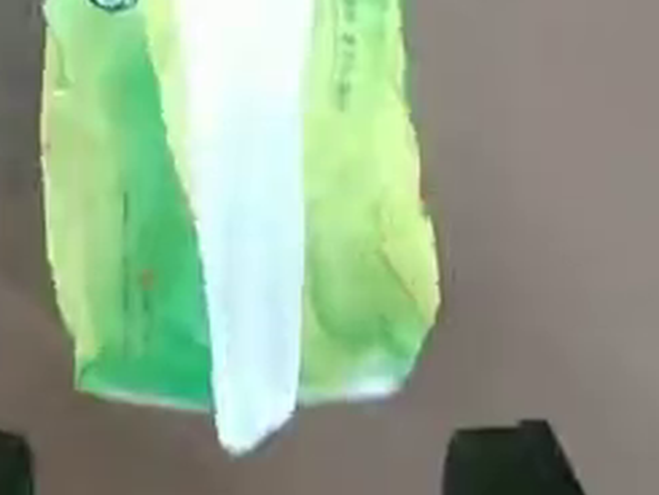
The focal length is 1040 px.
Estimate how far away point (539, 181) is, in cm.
33.3
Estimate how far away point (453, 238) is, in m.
0.333
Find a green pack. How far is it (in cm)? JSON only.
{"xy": [240, 240], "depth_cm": 25.8}
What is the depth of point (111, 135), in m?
0.281
